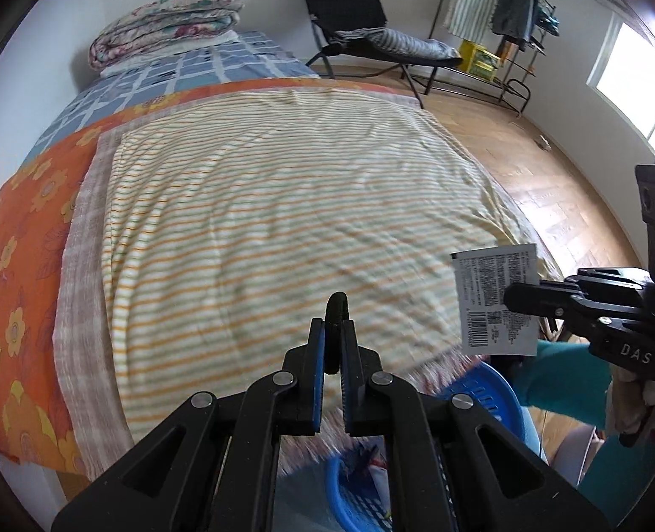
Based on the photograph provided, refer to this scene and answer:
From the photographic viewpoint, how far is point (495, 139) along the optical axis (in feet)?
4.20

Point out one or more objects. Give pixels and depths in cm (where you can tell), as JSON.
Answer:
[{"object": "drying rack", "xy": [514, 59]}, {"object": "blue basket", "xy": [477, 396]}, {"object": "orange flowered sheet", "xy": [20, 257]}, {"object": "wooden floor", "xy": [541, 172], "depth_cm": 121.7}, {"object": "striped blanket", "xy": [266, 214], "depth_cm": 24.7}, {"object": "sachet", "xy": [494, 307], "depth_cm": 14.6}]

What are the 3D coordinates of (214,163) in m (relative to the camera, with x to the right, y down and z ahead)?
(-0.135, -0.122, 0.274)

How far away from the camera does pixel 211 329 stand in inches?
7.19

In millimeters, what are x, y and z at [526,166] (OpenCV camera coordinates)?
(1237, -610, 1185)

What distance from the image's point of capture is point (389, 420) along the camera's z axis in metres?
0.07

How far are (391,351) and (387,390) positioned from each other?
13.2 centimetres

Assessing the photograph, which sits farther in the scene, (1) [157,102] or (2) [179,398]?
(1) [157,102]

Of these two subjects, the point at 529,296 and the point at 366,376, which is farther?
the point at 529,296

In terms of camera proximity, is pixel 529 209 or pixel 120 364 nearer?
pixel 120 364

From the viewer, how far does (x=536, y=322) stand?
0.416 ft

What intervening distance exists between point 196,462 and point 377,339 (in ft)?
0.57

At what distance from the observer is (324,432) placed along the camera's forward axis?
0.531 feet

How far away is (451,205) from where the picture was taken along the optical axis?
1.022 ft

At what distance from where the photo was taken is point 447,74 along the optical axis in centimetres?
174.2

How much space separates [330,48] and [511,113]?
221.7cm

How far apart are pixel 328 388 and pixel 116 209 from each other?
0.941 feet

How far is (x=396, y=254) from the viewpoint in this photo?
247 mm
